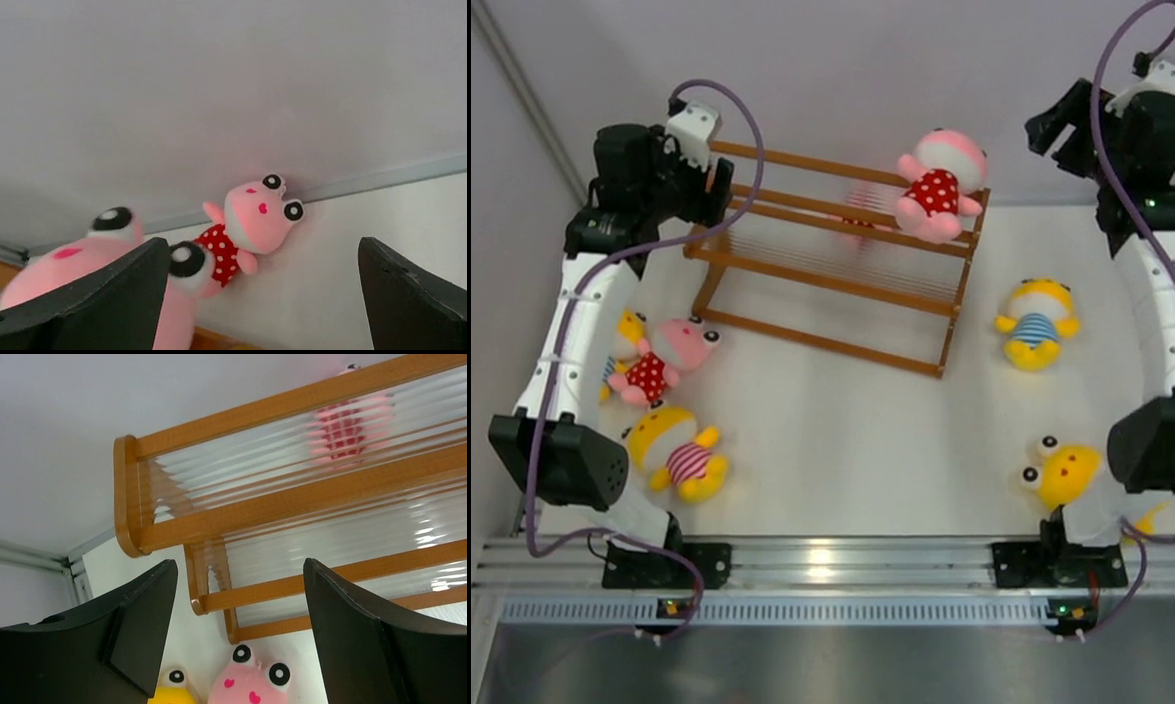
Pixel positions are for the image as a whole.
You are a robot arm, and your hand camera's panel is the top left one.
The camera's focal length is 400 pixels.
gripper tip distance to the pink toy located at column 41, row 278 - 0.135 m.
